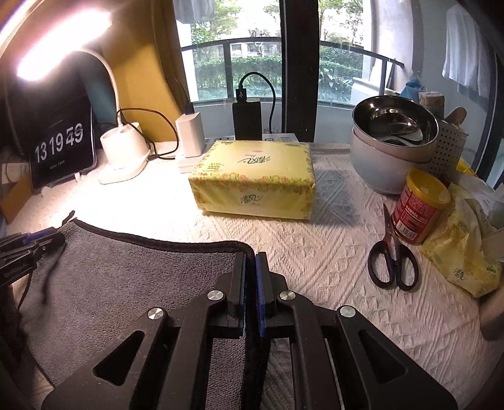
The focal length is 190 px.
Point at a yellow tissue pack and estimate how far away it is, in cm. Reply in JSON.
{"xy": [255, 180], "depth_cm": 17.1}
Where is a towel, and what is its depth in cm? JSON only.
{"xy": [126, 278], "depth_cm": 14.5}
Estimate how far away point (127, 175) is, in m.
0.281
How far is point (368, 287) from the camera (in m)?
0.131
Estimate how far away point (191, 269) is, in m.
0.154
